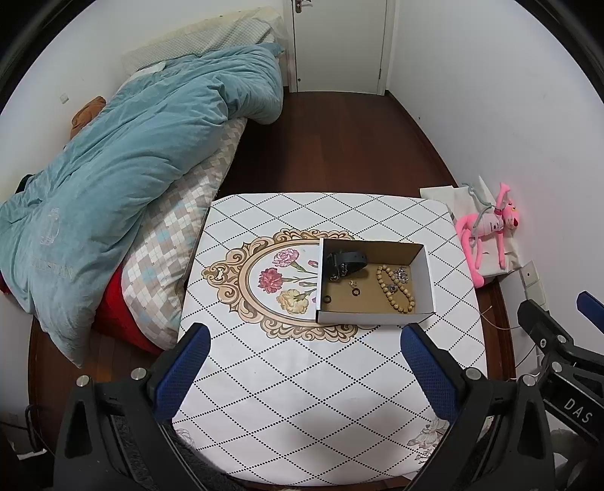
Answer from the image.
Determine whether the spot at pixel (x=257, y=377) or the spot at pixel (x=372, y=79) is closer to the camera. Answer: The spot at pixel (x=257, y=377).
is the spot at pixel (x=338, y=125) closer than 100 in to the camera
Return a boolean. Answer: True
From this vantage point, how far off is the spot at pixel (x=230, y=141)? Answer: 26.4 in.
What is the distance between the camera and the spot at pixel (x=302, y=409)? Answer: 11.7 in.
Depth estimate for the spot at pixel (x=486, y=150), please. Answer: 28.5 in.
How far away does the spot at pixel (x=355, y=372) sit from the point where this was shot? Answer: 12.8 in.
Say how far the spot at pixel (x=372, y=79) is from the spot at pixel (x=355, y=372). Answer: 93.0 in.
